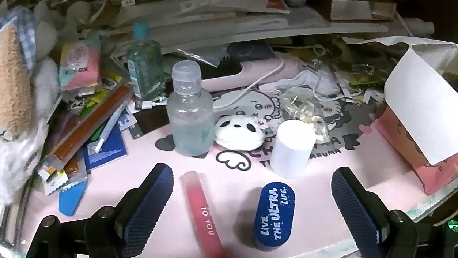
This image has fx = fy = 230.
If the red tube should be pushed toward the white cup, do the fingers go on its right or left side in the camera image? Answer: left
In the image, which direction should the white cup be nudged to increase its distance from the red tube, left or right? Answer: right
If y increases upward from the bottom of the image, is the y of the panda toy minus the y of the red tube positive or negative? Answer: positive
